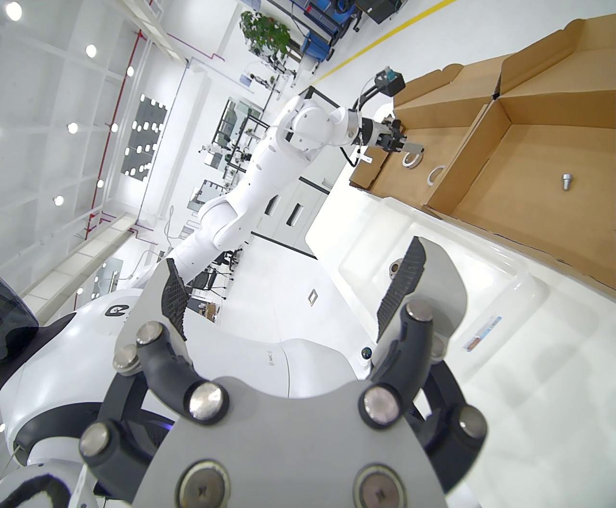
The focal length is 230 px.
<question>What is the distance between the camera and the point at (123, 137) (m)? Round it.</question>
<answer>5.2m, roughly.</answer>
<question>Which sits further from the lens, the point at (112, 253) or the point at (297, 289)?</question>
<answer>I'd go with the point at (112, 253).</answer>
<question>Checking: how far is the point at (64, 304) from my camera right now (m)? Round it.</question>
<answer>It's 4.4m away.</answer>
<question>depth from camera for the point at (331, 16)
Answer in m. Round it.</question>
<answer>Roughly 3.5m from the viewpoint.</answer>
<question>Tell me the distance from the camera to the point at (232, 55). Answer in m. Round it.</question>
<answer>Depth: 4.6m.</answer>
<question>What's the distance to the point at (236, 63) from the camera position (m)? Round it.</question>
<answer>Around 4.7m.</answer>
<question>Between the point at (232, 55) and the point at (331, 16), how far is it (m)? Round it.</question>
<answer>Roughly 2.2m.</answer>
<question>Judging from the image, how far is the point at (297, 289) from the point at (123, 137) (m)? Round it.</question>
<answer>It comes to 5.6m.</answer>
